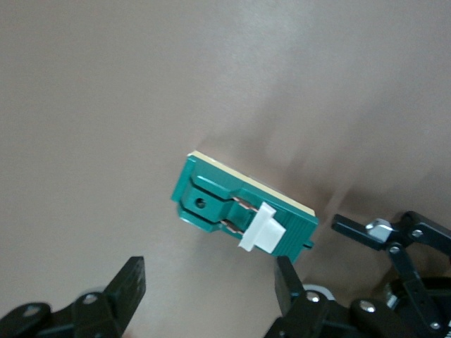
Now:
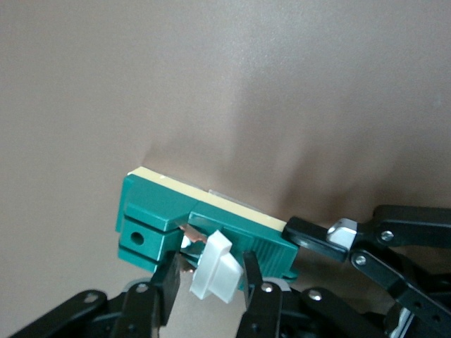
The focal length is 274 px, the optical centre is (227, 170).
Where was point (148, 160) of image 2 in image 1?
[201, 147]
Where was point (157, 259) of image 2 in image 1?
[213, 221]
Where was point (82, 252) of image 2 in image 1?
[126, 217]
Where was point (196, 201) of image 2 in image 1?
[242, 181]
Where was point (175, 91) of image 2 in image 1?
[235, 95]
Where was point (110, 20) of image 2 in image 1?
[192, 34]
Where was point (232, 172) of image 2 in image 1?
[270, 163]
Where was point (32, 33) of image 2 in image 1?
[122, 32]
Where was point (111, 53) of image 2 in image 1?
[188, 58]
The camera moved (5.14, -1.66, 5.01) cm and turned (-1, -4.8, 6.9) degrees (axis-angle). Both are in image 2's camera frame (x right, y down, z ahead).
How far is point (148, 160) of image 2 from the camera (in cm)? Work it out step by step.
In image 1: (201, 147)
Lens distortion: small
Without the rotation = (201, 147) rotated by (1, 4.8, -6.9) degrees = (221, 144)
Shift in x = 221 − 148 = 73 px
Pixels from centre = 221 − 227 = -6 px
Depth = (focal length × move right − pixels from centre × move ahead) ÷ shift = (274 × 5.14 − (-6) × 5.01) ÷ 73 = (1408.36 − (-30.06)) ÷ 73 = 1438.42 ÷ 73 = 19.7 cm
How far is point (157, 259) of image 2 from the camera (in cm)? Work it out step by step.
In image 1: (213, 221)
Lens distortion: small
Without the rotation = (213, 221) rotated by (1, 4.8, -6.9) degrees = (242, 216)
Shift in x = 242 − 157 = 85 px
Pixels from centre = 242 − 227 = 15 px
Depth = (focal length × move right − pixels from centre × move ahead) ÷ shift = (274 × 5.14 − 15 × 5.01) ÷ 85 = (1408.36 − 75.15) ÷ 85 = 1333.21 ÷ 85 = 15.7 cm
